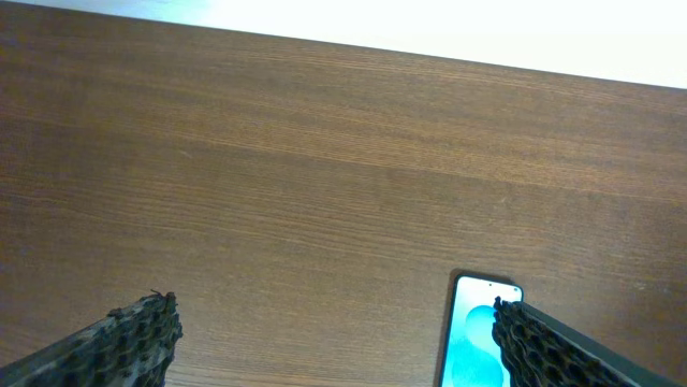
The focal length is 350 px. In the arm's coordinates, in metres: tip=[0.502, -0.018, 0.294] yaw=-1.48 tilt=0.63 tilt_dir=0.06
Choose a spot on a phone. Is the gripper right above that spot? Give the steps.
Phone: pixel (473, 369)
Going straight down, the gripper lands at: (336, 271)
Gap right in the image ≈ 0.153 m
Gap up in the image ≈ -0.103 m
Image right, in the arm's axes = (cos(yaw), sin(yaw)) = (cos(-1.48), sin(-1.48)) = (0.091, -0.996)
Image up, in the arm's axes = (-sin(yaw), cos(yaw)) = (0.996, 0.091)
Move = gap right × image right + gap up × image up = 0.153 × (0.091, -0.996) + (-0.103) × (0.996, 0.091) = (-0.089, -0.162) m
Goal = tip + move = (0.502, -0.018) + (-0.089, -0.162) = (0.413, -0.180) m
Length of the move = √((-0.089)² + (-0.162)²) = 0.185 m
Lined up (within 0.02 m)? 0.185 ≥ 0.02, so no
